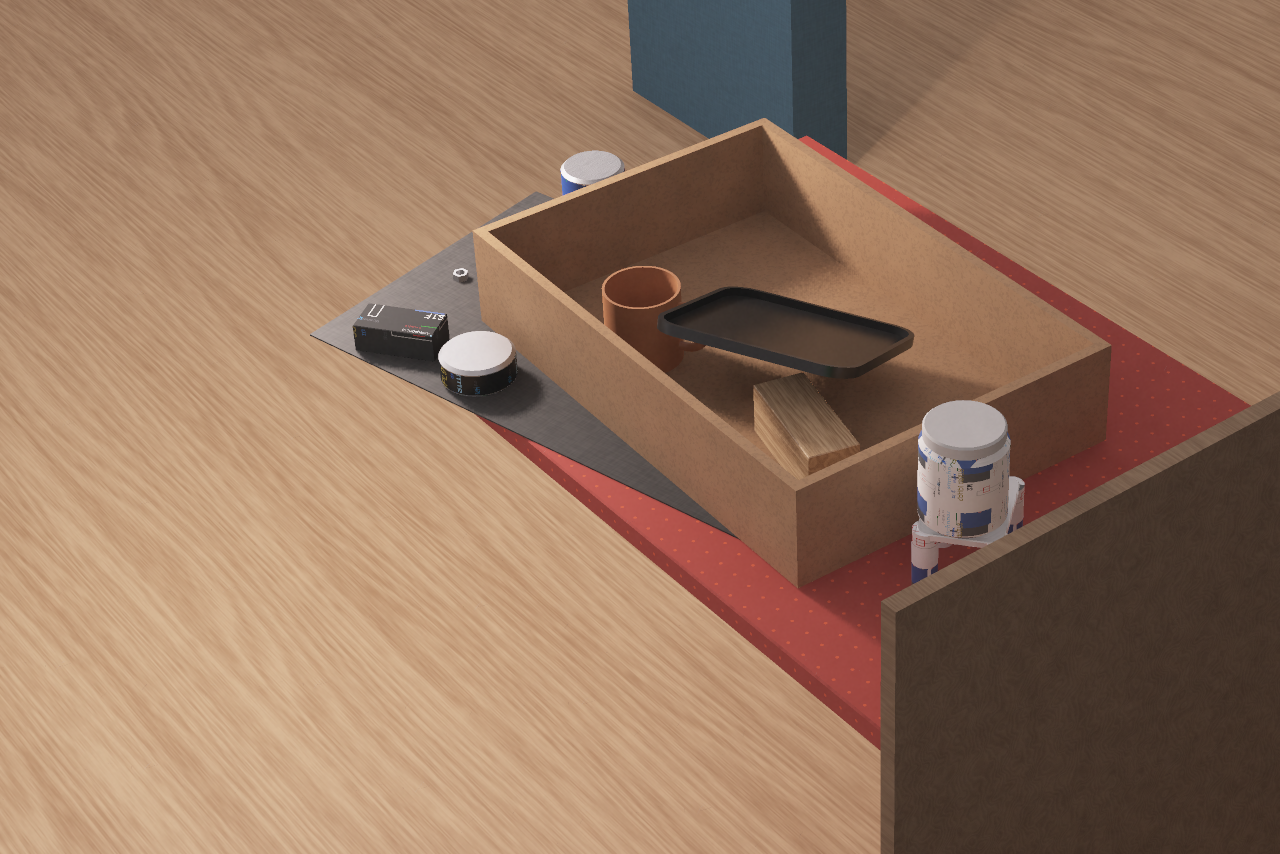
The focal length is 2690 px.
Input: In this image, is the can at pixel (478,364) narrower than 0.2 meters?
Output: yes
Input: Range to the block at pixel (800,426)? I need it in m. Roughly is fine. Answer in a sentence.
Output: The distance between the lens and the block at pixel (800,426) is 2.7 meters.
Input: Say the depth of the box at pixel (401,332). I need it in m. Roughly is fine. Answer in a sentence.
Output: The camera is separated from the box at pixel (401,332) by 3.0 meters.
